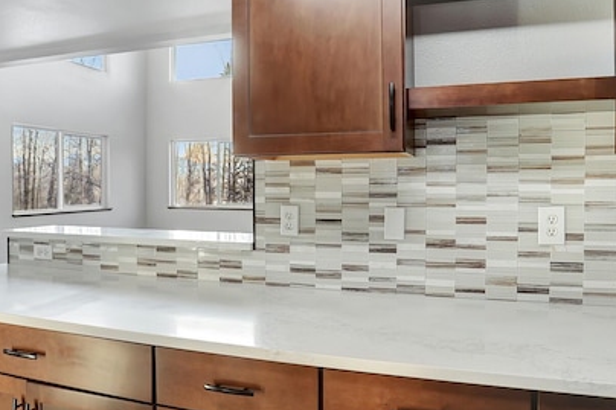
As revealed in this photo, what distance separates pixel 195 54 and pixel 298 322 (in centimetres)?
724

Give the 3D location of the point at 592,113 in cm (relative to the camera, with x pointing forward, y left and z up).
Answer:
(155, -87, 28)

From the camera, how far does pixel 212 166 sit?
26.1 ft

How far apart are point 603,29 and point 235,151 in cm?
116

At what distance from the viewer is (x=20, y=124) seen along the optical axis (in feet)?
19.8

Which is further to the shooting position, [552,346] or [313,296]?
[313,296]

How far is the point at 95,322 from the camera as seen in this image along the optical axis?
56.6 inches

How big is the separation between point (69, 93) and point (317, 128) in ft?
20.8

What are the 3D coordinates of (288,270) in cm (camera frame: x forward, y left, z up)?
(188, 7, -24)

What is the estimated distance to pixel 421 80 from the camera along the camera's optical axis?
1.68 metres

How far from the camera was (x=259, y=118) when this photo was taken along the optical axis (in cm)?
151

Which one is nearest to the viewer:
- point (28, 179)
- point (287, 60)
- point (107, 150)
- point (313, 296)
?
point (287, 60)

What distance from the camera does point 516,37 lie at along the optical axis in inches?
62.0

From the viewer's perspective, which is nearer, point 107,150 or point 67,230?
point 67,230

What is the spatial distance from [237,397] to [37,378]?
2.22 feet

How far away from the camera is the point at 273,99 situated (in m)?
1.48

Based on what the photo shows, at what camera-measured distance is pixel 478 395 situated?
108 centimetres

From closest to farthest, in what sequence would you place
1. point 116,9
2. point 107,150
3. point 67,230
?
point 67,230
point 116,9
point 107,150

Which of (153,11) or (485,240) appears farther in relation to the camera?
(153,11)

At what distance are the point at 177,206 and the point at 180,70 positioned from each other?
221 centimetres

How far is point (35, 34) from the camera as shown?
3.78m

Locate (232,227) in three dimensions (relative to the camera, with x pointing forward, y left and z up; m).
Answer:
(7.85, 1.18, -0.35)

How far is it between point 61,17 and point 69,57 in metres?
1.01
